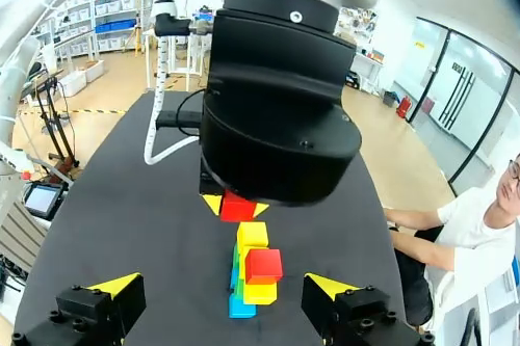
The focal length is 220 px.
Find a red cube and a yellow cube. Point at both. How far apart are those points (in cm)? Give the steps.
Red cube: at (262, 260), depth ≈ 20.5 cm
Yellow cube: at (256, 293), depth ≈ 21.5 cm
Gap in the image plane ≈ 4.0 cm
Depth gap = 21.5 - 20.5 = 1.0 cm
Straight-line distance = √(gap in the image plane² + depth gap²) = √(4.0² + 1.0²) = 4.1 cm
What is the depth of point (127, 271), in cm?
28.7
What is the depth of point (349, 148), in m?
0.071
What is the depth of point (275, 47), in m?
0.076
